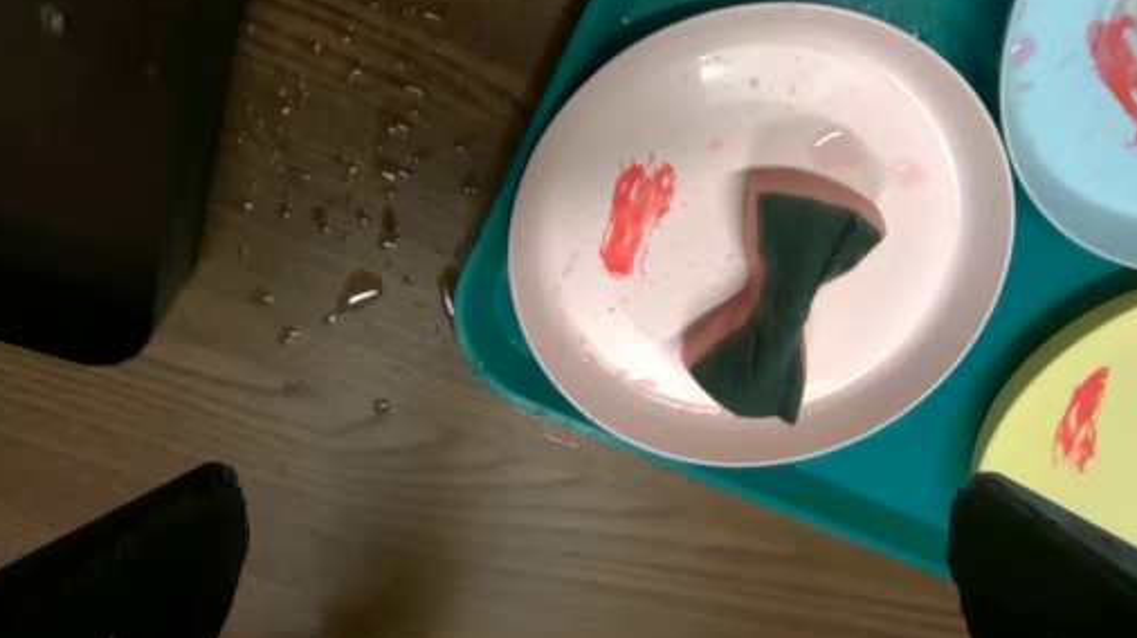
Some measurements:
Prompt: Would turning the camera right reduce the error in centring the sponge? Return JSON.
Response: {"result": "yes"}

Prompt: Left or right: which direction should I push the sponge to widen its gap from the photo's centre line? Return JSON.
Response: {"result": "right"}

